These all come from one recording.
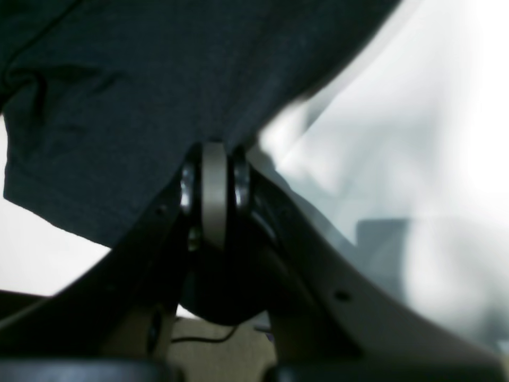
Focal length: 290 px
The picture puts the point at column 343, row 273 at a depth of 6.6 cm.
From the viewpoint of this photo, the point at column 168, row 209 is 8.4 cm away.
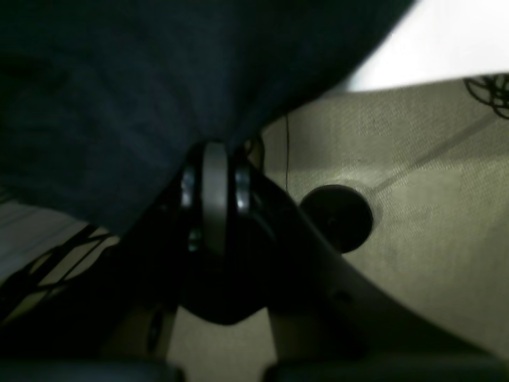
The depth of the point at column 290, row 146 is 84.2 cm.
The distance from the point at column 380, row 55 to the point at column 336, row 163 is 76.8 cm.
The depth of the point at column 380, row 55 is 9.4 cm.
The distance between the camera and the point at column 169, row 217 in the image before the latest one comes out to 8.0 cm.
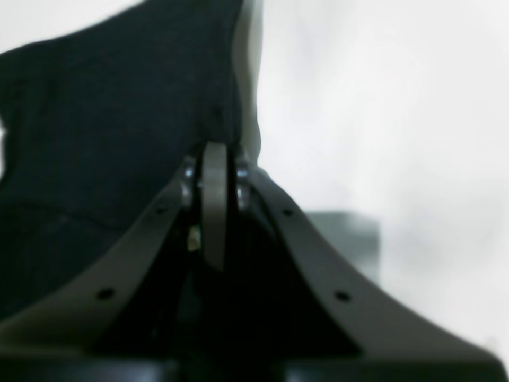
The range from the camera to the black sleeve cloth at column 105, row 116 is 14.6 cm.
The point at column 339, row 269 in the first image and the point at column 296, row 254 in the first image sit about 1.0 cm from each other.
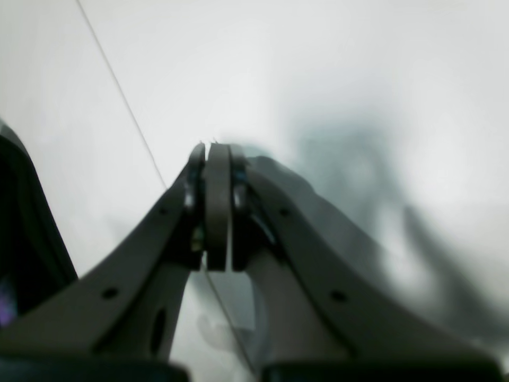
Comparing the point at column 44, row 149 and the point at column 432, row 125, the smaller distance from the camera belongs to the point at column 432, row 125.
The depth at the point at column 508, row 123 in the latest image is 9.6 cm.
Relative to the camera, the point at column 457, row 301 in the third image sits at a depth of 13.5 cm.
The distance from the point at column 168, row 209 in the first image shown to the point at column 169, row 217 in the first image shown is 0.5 cm.
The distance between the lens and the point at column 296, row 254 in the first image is 7.0 cm.
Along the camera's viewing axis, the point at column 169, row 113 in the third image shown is 14.1 cm out.
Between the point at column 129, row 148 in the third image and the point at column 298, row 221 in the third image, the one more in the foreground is the point at column 298, row 221 in the third image.
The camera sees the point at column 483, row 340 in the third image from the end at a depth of 95.1 cm.
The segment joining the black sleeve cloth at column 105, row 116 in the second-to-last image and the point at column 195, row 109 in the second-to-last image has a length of 5.0 cm.
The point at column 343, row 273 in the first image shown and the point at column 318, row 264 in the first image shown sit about 0.6 cm from each other.
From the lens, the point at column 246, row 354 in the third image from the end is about 108.7 cm away.
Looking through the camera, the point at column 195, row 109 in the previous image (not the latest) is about 13.9 cm away.
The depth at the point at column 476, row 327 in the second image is 94.3 cm.
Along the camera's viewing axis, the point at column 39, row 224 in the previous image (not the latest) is 15.5 cm out.
